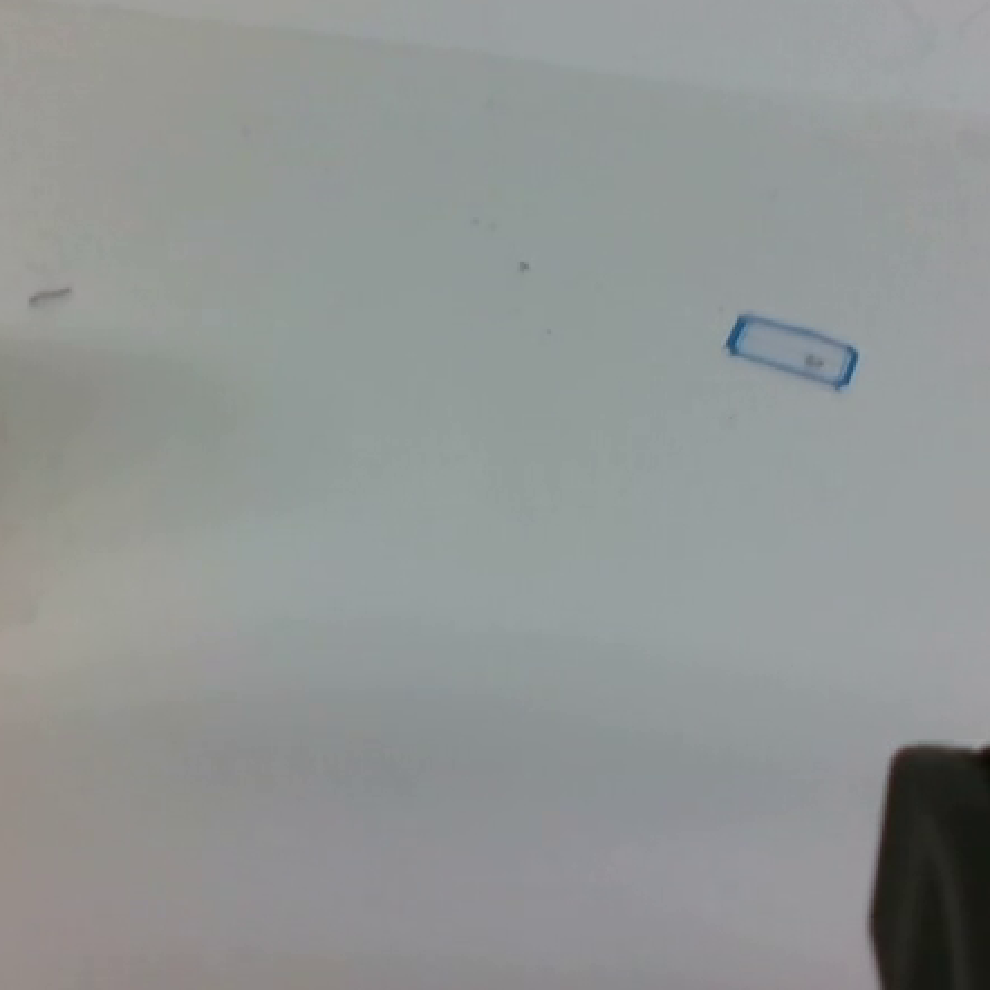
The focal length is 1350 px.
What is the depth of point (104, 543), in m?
0.33
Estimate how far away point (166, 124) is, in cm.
47.7
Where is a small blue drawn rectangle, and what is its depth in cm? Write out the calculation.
Position in the image: (794, 350)
Opposite edges: (733, 330), (854, 369)
Size in pixels = sqrt((854 - 733)^2 + (369 - 330)^2) = 127 px
True size: about 3.9 cm
Depth = focal length * true size / size in pixels = 1350 * 3.9 / 127 = 41.5 cm
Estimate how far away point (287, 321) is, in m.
0.41
